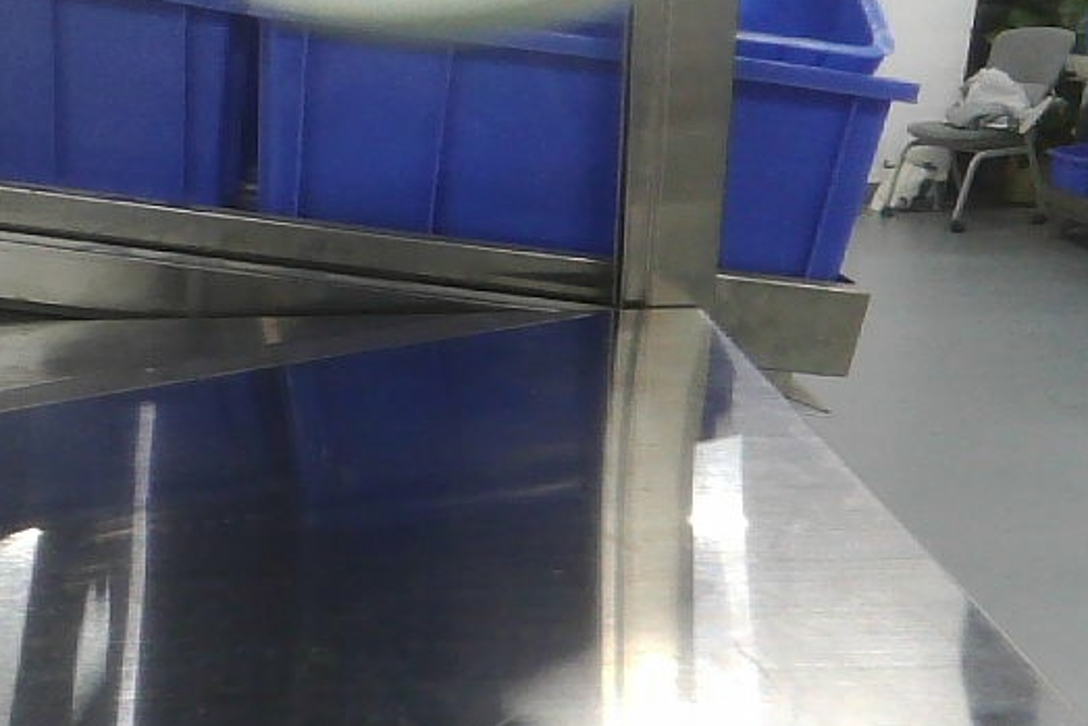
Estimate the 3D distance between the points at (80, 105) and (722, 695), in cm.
73.3
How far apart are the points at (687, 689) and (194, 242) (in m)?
0.552
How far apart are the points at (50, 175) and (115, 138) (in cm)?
6.1
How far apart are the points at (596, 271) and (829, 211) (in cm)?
19.0
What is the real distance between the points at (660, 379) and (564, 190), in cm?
16.1
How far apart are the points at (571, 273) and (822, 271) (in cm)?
20.2
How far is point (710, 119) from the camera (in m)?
0.668
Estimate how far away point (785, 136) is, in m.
0.757
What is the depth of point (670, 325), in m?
0.715
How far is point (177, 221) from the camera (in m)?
0.733
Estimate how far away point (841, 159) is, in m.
0.761
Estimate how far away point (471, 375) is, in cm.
81.7
